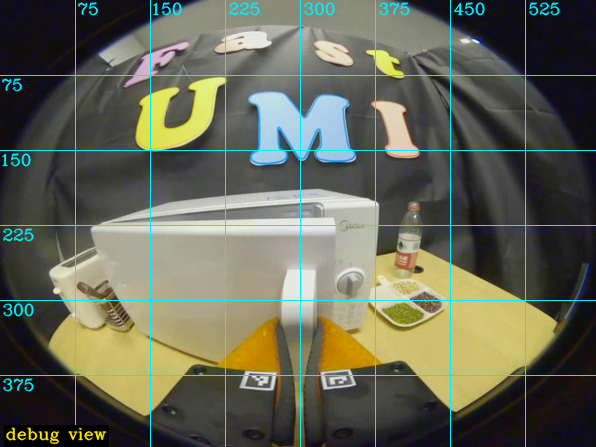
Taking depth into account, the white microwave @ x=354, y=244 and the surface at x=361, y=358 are 19 centimetres apart.
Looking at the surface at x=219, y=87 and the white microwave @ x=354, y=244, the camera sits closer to the white microwave @ x=354, y=244.
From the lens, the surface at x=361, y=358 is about 8 centimetres away.
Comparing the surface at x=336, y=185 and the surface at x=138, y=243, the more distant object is the surface at x=336, y=185.
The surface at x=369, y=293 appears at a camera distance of 29 centimetres.
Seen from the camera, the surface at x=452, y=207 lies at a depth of 73 centimetres.
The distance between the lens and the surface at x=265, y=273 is 14 centimetres.
